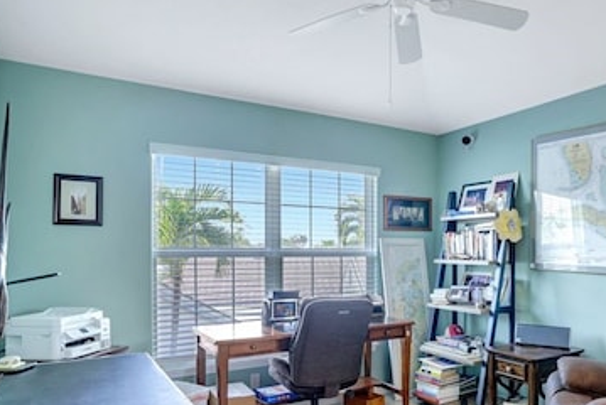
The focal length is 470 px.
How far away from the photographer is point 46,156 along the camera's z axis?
10.4 feet

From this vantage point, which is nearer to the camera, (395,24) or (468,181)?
(395,24)

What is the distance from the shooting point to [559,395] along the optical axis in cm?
224

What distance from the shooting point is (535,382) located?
2.61 metres

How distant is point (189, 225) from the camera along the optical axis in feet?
11.6

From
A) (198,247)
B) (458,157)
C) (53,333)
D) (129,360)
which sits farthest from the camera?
(458,157)

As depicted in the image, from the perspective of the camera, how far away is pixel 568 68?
280cm

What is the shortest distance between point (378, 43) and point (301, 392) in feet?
7.01

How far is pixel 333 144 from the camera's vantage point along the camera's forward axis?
4.03 m

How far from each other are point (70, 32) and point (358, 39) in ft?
5.00

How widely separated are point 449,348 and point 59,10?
3.23m

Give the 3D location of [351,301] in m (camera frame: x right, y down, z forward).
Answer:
(0.31, 0.61, 2.78)

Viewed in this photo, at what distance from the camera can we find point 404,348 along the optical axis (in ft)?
11.0

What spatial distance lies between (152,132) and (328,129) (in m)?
1.35

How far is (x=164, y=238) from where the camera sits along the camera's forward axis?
3458mm

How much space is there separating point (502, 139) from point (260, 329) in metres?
2.42

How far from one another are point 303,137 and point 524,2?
80.2 inches

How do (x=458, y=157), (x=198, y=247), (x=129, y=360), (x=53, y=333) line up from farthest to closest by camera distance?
(x=458, y=157)
(x=198, y=247)
(x=53, y=333)
(x=129, y=360)

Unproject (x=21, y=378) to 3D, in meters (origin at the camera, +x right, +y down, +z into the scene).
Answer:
(-0.98, 0.64, 1.79)

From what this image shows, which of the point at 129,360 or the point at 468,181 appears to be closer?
the point at 129,360

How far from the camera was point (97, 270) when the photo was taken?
3224mm

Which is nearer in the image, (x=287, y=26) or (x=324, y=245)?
(x=287, y=26)

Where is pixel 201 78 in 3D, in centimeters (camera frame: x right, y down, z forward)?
(-62, -79, 335)
